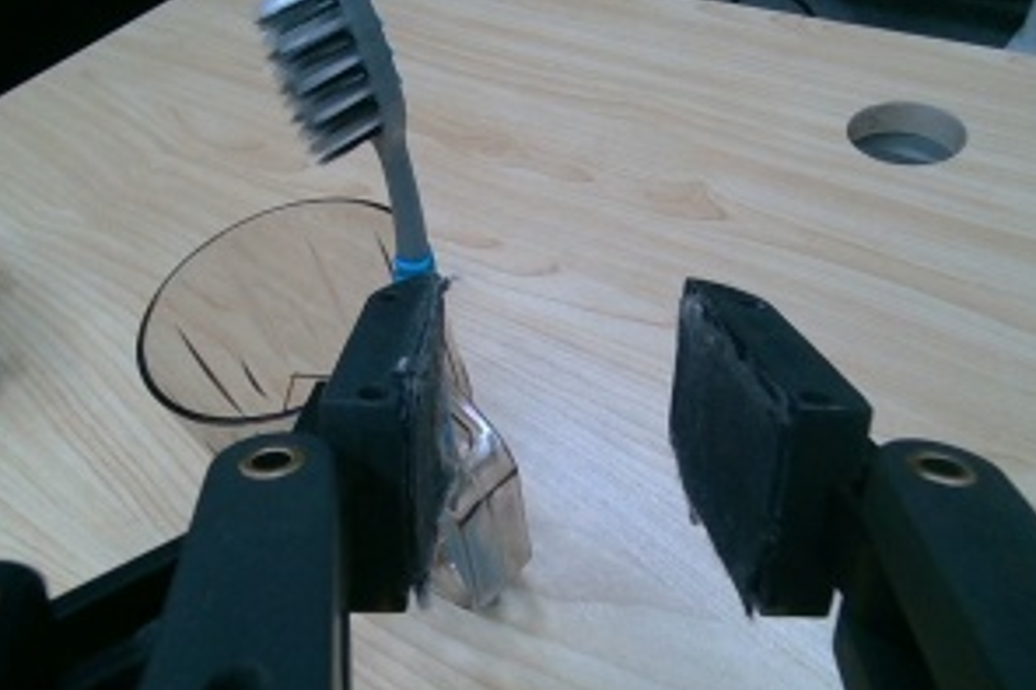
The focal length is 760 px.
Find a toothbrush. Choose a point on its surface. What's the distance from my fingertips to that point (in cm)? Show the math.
Where the fingertips would meet: pixel (559, 359), depth ~ 11.2 cm
Toothbrush: pixel (316, 19), depth ~ 11.2 cm
Ahead = object depth - fingertip depth = 11.2 - 11.2 = 0.0 cm
Right of the fingertips ~ -3.6 cm
Down from the fingertips ~ -5.0 cm
Straight-line distance = sqrt(ahead**2 + right**2 + down**2) = sqrt(0.0**2 + (-3.6)**2 + (-5.0)**2) = 6.2 cm
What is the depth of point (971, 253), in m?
0.29
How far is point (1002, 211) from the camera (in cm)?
30.6
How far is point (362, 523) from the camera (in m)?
0.08
